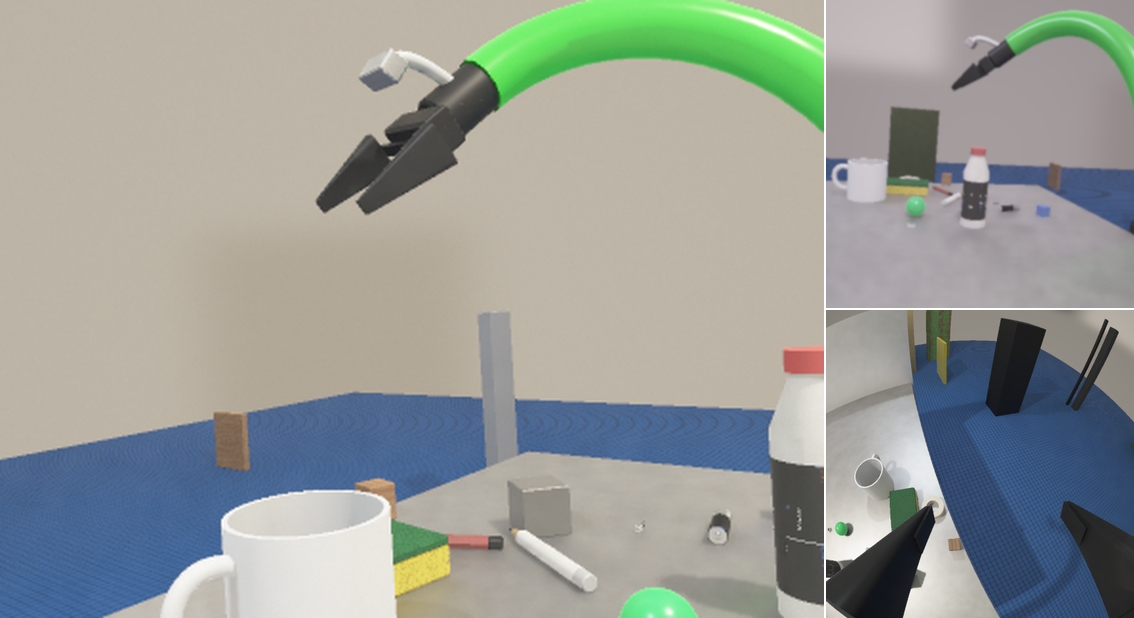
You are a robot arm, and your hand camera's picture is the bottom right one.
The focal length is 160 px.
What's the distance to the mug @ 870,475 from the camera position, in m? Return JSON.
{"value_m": 0.393}
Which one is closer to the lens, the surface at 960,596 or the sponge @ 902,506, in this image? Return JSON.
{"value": "surface at 960,596"}
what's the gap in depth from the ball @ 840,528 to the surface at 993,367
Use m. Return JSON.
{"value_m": 1.016}
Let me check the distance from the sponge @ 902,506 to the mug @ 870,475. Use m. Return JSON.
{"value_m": 0.153}
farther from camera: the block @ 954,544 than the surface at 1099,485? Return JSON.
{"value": false}
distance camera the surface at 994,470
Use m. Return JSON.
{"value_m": 1.210}
